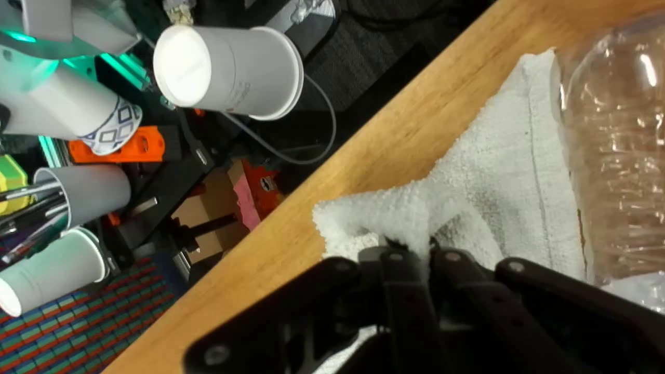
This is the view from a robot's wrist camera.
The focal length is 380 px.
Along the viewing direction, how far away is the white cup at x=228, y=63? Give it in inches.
About 11.6 in.
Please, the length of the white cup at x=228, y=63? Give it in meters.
About 0.136 m.
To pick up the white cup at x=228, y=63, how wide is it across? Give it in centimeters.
About 6.7 cm.
